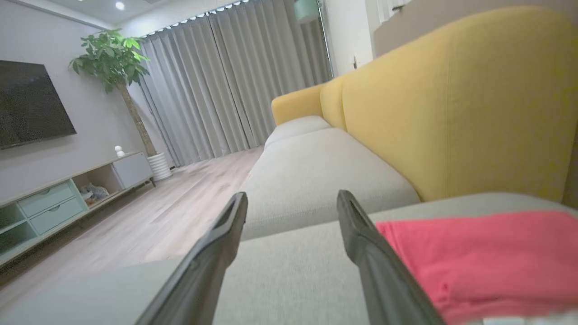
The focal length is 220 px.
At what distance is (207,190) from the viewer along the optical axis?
2134 millimetres

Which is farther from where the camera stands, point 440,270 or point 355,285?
point 355,285

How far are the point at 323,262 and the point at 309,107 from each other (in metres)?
2.55

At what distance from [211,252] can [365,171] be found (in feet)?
2.06

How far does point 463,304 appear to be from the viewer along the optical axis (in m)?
0.16

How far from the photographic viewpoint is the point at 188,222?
154.3cm

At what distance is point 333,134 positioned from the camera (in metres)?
1.24

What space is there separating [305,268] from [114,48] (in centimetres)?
351.6

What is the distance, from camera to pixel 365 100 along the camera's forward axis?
0.95 m

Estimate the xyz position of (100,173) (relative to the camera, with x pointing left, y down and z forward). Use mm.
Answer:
(2027, -78, 2334)

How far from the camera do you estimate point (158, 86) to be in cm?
347.9

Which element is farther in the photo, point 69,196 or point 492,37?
point 69,196

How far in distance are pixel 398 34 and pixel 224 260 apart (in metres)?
1.48

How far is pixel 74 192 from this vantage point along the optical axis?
6.118 feet

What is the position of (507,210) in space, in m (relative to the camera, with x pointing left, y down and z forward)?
(-0.348, 0.048, 0.342)

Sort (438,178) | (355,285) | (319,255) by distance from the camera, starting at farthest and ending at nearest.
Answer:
(438,178), (319,255), (355,285)

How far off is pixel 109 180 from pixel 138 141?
1003mm

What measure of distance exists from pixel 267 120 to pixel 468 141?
3357 mm

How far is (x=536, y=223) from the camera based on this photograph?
0.21 metres

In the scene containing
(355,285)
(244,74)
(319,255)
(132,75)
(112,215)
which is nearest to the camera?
(355,285)

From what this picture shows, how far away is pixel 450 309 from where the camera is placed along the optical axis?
0.16 metres

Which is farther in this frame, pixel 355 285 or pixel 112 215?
pixel 112 215

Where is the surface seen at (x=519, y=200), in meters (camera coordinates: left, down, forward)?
(-0.398, 0.034, 0.369)
